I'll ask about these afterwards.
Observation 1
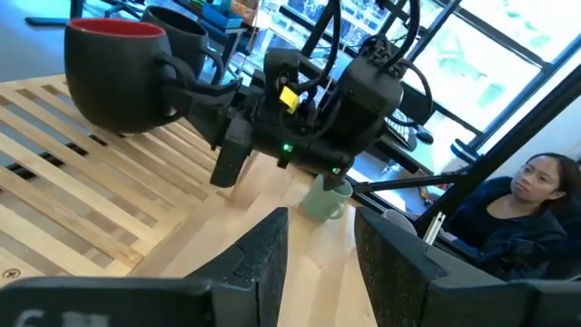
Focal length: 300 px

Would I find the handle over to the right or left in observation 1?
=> left
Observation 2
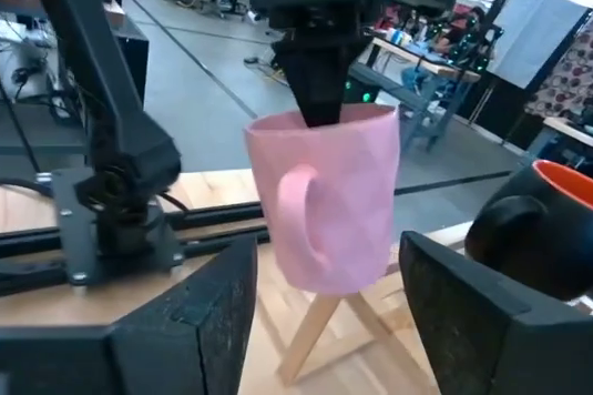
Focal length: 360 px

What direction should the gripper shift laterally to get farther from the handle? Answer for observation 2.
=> left
